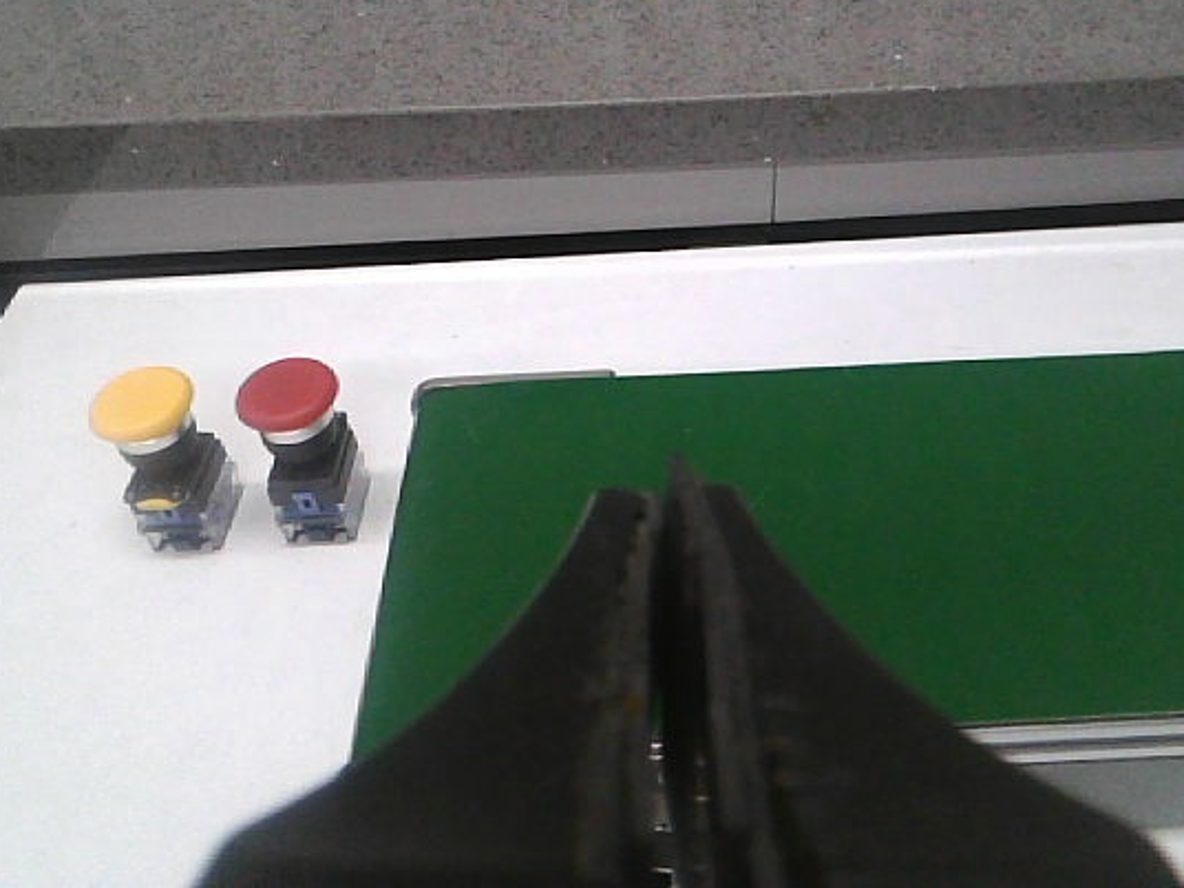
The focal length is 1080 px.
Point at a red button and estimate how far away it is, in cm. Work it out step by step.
Location: (288, 392)
Endpoints: (239, 395), (336, 395)
Apparent span = 336 - 239 = 97 px
Actual span ≈ 3.7 cm
Distance = focal length × actual span / apparent span = 1080 × 3.7 / 97 = 41.2 cm
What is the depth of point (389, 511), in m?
0.470
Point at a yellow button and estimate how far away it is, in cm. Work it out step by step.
Location: (144, 403)
Endpoints: (91, 405), (188, 405)
Apparent span = 188 - 91 = 97 px
Actual span ≈ 3.6 cm
Distance = focal length × actual span / apparent span = 1080 × 3.6 / 97 = 40.1 cm
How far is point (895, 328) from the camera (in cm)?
54.8
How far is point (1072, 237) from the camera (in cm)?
59.7
